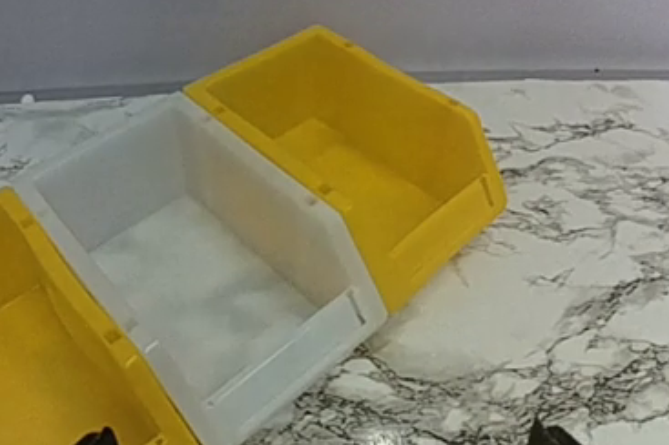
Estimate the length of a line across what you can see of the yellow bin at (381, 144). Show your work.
Real size ≈ 18.1 cm
Opposite edges: (276, 44), (462, 245)
Size in the image = √((462 - 276)² + (245 - 44)²) = 274 px
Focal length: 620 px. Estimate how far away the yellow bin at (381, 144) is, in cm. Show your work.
Depth = focal length × real size / size in the image = 620 × 18.1 / 274 = 41.0 cm
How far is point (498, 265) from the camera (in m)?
0.383
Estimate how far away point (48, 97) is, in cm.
51.6
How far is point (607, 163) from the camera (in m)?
0.457
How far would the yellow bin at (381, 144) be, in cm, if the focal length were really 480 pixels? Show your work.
Depth = focal length × real size / size in the image = 480 × 18.1 / 274 = 31.7 cm
